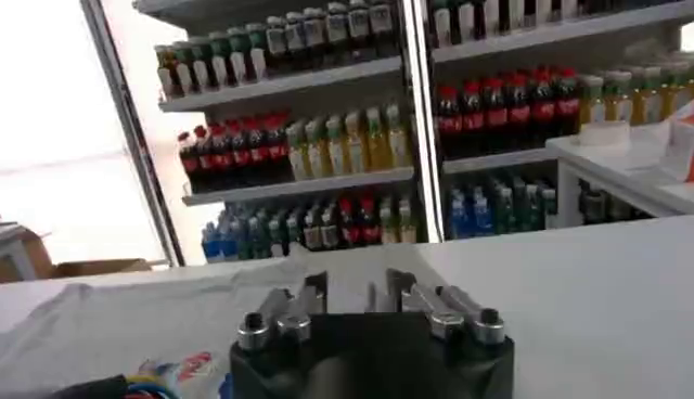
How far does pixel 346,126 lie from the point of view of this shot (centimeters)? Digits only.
123.6

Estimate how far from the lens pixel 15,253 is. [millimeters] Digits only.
1115

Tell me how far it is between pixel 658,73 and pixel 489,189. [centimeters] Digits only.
58.2

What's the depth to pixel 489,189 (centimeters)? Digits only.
129.8

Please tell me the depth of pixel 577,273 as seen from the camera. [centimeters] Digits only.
38.0

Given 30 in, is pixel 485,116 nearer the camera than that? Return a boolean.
False

